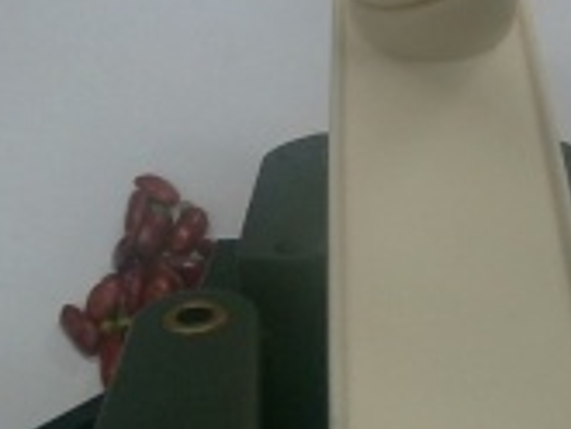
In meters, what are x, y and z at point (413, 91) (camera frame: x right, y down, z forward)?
(0.015, -0.015, 0.088)

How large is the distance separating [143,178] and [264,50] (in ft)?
0.223

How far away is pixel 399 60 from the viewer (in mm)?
91

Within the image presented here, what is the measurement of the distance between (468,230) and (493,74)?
0.071 ft

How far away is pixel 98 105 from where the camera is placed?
0.246 meters

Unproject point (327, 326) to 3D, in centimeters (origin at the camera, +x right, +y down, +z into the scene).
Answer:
(0.4, 1.1, 7.4)

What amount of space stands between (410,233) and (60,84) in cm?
20.0

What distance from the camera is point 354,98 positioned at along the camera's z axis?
0.292 feet

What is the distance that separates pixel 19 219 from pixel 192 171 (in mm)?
49

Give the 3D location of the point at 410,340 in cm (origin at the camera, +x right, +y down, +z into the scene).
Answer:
(1.2, 1.2, 7.1)

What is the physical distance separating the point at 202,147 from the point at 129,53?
53mm

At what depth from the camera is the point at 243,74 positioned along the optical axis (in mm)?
252

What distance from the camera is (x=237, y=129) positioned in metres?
0.236

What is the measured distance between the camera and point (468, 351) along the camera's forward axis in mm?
70

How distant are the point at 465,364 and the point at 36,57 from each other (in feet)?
0.750

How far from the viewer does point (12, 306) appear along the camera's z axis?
20.1cm

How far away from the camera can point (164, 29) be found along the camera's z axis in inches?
10.60

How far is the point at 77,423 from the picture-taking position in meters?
0.073
